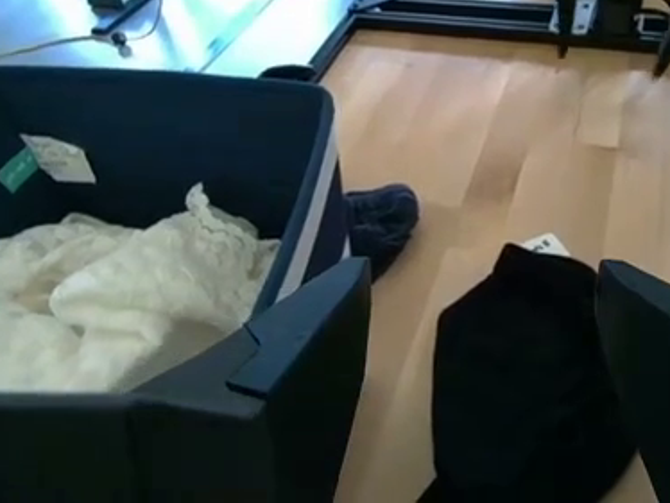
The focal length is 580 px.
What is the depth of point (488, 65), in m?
0.78
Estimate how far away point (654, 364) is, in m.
0.08
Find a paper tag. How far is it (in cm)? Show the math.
Location: (61, 160)
Opposite edges: (31, 151), (94, 173)
Size in pixels = √((94 - 31)² + (173 - 151)²) = 67 px
Actual size ≈ 4.9 cm
Distance = focal length × actual size / size in pixels = 580 × 4.9 / 67 = 42.4 cm
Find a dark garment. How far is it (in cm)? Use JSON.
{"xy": [531, 439], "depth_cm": 38.8}
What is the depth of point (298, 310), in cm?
8.1
